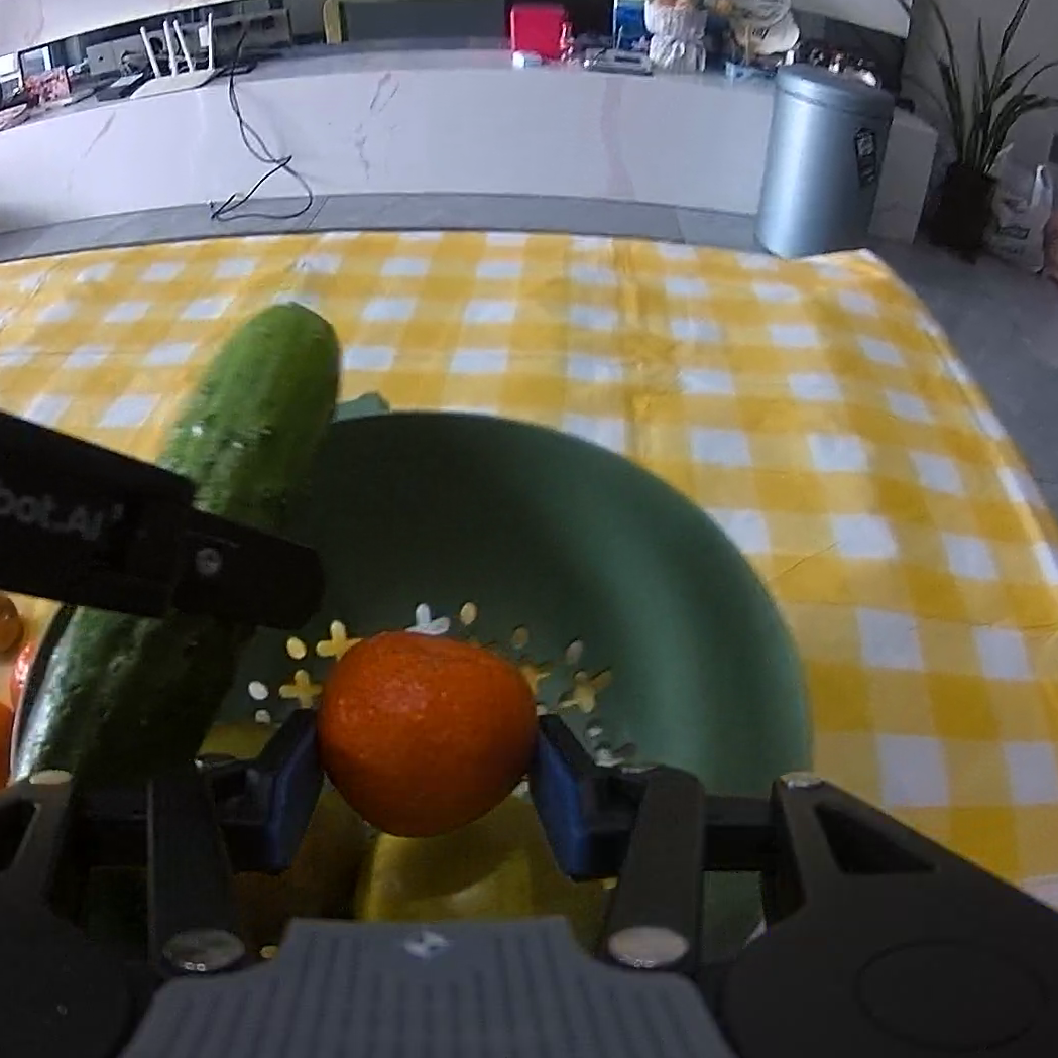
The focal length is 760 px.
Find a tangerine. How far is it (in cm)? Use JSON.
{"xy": [428, 730], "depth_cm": 12.2}
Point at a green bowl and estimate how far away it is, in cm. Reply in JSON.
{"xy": [693, 579], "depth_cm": 20.7}
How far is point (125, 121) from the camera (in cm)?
150.3
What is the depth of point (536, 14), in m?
1.389
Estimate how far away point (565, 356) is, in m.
0.398
